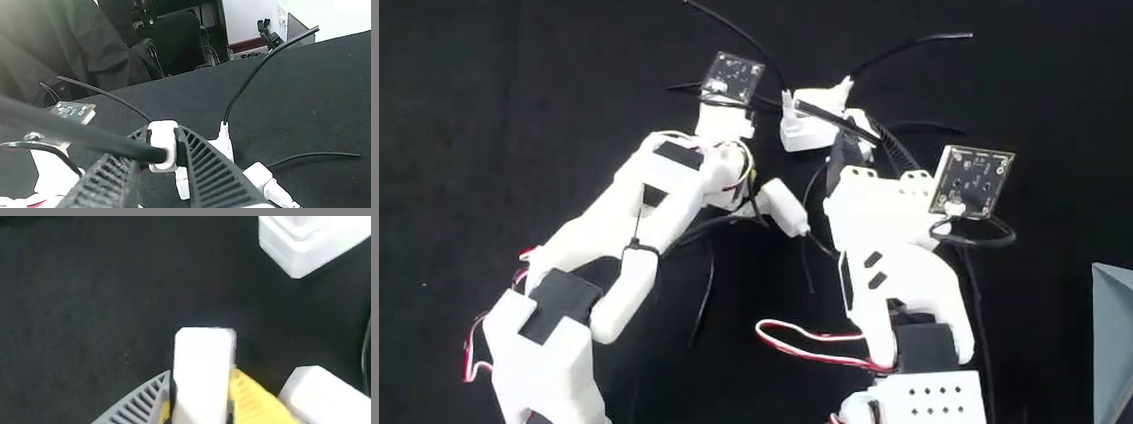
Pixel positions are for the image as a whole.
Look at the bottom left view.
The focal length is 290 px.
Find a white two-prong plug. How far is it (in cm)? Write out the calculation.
Location: (198, 397)
Opposite edges: (176, 394), (227, 398)
Span in pixels = √((227 - 176)² + (398 - 394)²) = 51 px
Actual span ≈ 2.0 cm
Distance = focal length · actual span / span in pixels = 290 · 2.0 / 51 = 11.4 cm
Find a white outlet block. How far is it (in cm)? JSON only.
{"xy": [313, 231], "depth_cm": 10.7}
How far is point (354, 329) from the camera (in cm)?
13.1
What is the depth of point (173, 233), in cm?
13.2
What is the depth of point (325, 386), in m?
0.105
